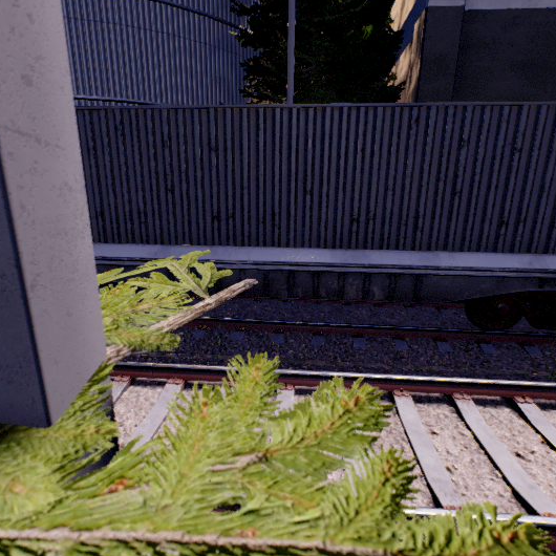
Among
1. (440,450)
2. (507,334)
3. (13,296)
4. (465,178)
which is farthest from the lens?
(507,334)

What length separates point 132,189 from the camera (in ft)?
20.6

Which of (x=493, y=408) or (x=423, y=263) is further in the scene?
(x=423, y=263)

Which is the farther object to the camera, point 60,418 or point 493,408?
point 493,408

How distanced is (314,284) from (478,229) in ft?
9.89

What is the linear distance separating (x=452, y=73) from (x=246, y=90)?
584 cm

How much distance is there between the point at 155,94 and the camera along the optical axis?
11926 mm

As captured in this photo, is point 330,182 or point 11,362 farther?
point 330,182

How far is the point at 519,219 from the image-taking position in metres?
5.77

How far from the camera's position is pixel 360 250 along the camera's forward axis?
6.08 meters

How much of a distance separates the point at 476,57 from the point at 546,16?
6.02 feet

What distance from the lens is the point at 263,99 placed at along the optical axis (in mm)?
11040

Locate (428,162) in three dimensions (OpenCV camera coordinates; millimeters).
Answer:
(2522, -1931, 5707)

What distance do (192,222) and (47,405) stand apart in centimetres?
604

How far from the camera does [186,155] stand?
605 centimetres

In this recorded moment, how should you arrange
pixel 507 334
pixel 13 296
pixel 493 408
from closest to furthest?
pixel 13 296 → pixel 493 408 → pixel 507 334

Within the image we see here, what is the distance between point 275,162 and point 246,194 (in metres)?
0.76

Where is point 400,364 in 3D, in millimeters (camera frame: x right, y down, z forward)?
(2114, 1504, 5746)

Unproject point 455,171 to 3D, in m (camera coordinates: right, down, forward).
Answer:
(2.98, -1.78, 5.71)

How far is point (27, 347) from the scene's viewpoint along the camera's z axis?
0.51m

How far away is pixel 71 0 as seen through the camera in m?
10.7

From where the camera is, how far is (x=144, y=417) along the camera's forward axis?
13.3ft

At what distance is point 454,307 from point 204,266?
878 cm
